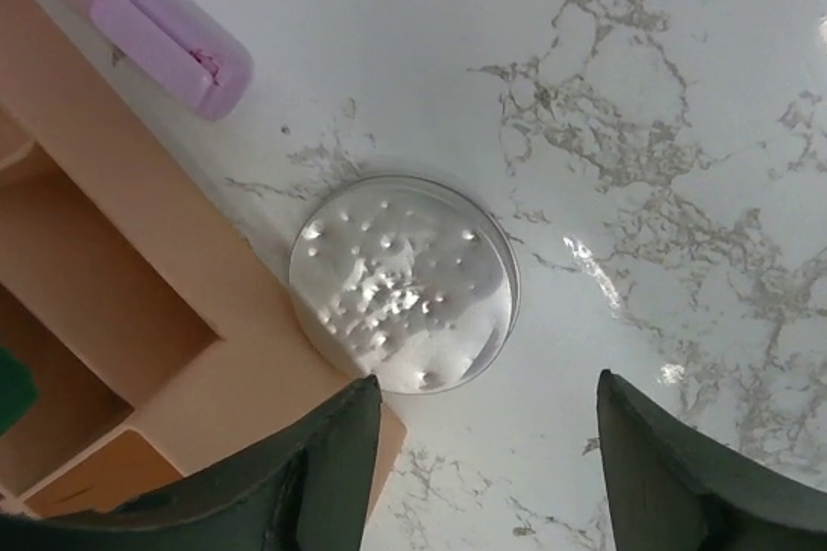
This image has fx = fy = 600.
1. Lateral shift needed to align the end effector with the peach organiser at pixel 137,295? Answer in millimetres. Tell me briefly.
124 mm to the left.
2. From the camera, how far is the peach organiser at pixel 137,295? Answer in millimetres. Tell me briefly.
The camera is 209 mm from the peach organiser at pixel 137,295.
